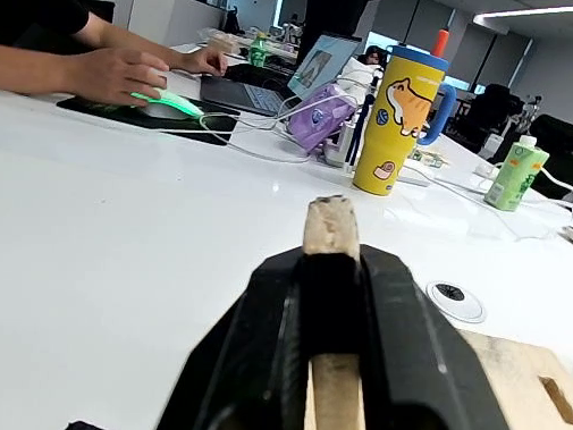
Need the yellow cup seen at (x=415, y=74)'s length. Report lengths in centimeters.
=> 20.3 cm
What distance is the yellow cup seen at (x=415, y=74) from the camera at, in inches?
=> 18.4 in
